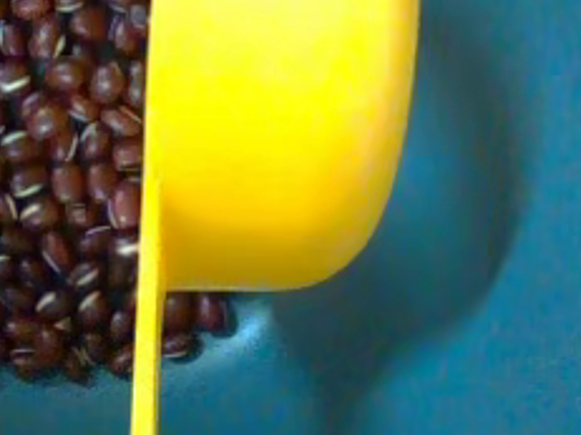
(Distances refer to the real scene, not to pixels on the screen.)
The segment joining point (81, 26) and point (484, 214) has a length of 7.4 cm.
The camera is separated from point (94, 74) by 14.2 cm.
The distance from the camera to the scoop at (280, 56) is 9.7 cm.
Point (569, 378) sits 10.8 cm from the camera.
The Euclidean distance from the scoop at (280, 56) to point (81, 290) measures 7.1 cm.
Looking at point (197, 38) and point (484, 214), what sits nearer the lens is point (197, 38).
